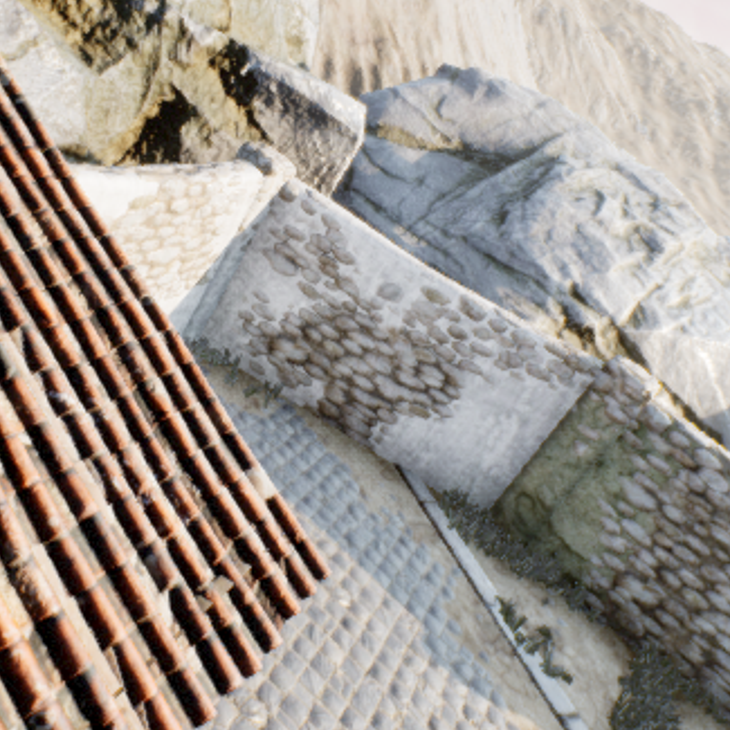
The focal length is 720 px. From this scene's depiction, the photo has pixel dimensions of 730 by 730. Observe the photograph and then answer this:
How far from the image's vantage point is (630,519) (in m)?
10.9

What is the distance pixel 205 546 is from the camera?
3.42 m

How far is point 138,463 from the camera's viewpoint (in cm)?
329

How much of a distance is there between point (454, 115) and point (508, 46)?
38306 millimetres

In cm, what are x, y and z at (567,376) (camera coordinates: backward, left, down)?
(-1073, -281, 8)

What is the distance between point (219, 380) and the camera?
10.8m

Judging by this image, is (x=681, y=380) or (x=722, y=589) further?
(x=681, y=380)

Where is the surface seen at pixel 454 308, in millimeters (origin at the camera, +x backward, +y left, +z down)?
(-10590, -1250, -872)

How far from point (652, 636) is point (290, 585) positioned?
29.6ft

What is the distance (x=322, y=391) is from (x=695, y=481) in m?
5.24

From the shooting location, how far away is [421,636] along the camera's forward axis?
29.4 feet

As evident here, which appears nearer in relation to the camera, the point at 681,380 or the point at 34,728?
the point at 34,728

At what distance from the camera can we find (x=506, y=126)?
15.6 m

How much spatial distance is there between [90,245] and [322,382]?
7651 mm

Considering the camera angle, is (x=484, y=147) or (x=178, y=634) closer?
(x=178, y=634)

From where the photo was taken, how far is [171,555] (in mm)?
3263

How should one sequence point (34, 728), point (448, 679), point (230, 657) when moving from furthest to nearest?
point (448, 679)
point (230, 657)
point (34, 728)

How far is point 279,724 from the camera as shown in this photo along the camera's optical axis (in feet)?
22.8

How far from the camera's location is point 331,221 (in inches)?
406

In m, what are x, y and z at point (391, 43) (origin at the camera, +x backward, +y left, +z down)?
(-30.63, -1.17, -14.37)

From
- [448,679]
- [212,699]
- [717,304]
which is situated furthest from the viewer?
[717,304]

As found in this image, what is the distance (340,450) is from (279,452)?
4.02 feet

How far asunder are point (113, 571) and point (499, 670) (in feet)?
24.1
